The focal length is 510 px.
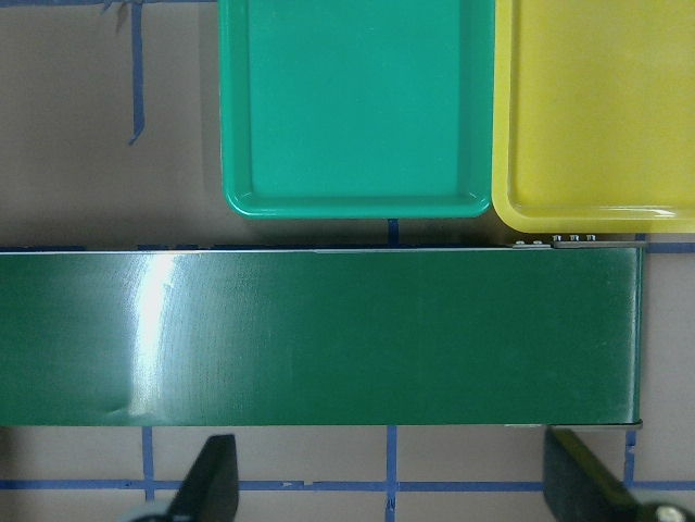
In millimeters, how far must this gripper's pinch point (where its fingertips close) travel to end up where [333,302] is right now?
268

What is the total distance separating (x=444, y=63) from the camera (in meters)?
0.47

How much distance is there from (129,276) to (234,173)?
12.9cm

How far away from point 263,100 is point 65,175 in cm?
20.7

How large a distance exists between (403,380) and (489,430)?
5.35 inches

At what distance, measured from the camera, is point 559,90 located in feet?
1.56

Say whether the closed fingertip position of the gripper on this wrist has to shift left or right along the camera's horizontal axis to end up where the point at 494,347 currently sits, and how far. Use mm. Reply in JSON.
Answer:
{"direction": "right", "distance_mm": 110}

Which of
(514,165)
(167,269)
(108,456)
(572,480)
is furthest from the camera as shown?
(108,456)

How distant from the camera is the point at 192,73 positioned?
1.576 feet

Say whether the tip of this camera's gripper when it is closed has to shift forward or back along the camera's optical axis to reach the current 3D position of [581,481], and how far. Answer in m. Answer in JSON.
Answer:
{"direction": "back", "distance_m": 0.039}

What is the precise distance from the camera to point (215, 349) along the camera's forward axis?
16.95 inches

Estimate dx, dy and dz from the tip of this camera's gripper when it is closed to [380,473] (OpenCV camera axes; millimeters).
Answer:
(19, 156, 347)

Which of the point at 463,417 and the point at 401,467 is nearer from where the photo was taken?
the point at 463,417

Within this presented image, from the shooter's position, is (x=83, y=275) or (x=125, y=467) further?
(x=125, y=467)

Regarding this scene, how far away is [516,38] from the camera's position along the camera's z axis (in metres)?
0.47

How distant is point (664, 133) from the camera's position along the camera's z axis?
0.48 meters

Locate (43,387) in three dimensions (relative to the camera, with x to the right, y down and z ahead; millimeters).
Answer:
(-264, 109, 434)

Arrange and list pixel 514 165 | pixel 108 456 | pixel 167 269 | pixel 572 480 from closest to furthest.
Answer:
pixel 572 480 → pixel 167 269 → pixel 514 165 → pixel 108 456

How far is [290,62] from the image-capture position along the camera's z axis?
0.47 meters

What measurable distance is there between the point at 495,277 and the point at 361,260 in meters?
0.11

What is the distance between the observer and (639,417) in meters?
0.43

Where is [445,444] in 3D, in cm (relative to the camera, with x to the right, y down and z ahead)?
(9.6, 18.2, 50.4)

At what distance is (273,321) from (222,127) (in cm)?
18.4

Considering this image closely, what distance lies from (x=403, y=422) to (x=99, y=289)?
28.1 centimetres

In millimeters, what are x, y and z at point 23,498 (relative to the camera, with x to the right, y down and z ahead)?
(-337, 245, 517)

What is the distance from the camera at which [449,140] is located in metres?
0.48

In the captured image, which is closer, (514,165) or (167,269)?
(167,269)
